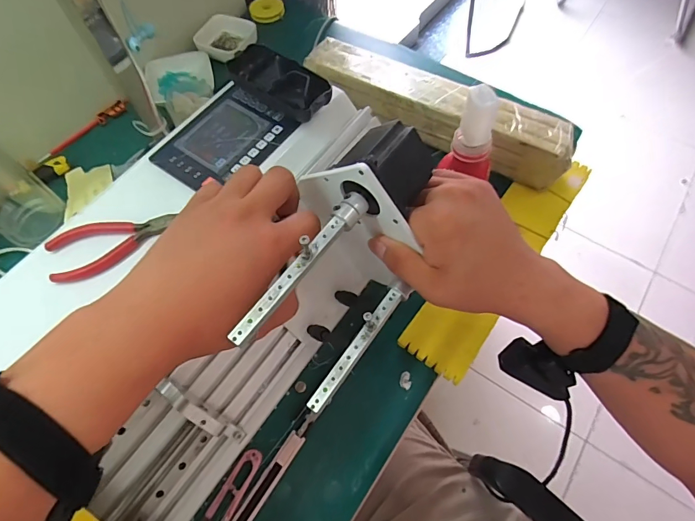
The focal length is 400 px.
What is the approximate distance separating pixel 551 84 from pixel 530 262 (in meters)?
1.74

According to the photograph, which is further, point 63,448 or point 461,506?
point 461,506

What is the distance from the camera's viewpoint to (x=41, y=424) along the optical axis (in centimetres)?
18.7

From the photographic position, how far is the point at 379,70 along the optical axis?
54.2 cm

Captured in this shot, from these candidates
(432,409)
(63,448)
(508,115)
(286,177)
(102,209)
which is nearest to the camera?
(63,448)

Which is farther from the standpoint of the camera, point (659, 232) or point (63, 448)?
point (659, 232)

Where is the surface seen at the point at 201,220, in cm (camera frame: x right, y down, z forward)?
(-10.1, -2.7, 27.9)

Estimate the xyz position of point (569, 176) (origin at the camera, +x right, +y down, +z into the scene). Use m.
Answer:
(0.291, -0.110, 0.527)

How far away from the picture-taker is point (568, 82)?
1.69 metres

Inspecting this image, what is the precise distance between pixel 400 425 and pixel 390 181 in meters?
0.25

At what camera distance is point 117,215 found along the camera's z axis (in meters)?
0.36

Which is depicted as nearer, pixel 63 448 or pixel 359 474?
pixel 63 448

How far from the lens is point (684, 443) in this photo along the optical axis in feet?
1.08

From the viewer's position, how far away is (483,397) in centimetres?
108.4

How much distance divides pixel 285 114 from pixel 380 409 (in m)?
0.32

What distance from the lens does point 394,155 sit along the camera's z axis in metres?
0.30

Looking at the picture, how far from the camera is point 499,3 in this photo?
1.89m

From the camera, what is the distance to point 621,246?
5.120 ft

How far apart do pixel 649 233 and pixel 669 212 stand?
9.4 centimetres

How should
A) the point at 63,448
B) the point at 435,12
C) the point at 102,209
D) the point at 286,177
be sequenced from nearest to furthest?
the point at 63,448 < the point at 286,177 < the point at 102,209 < the point at 435,12

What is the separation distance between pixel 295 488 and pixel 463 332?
0.751 ft

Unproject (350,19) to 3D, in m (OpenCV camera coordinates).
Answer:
(0.016, -1.246, 2.084)

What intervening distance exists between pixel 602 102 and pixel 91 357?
1.93 m
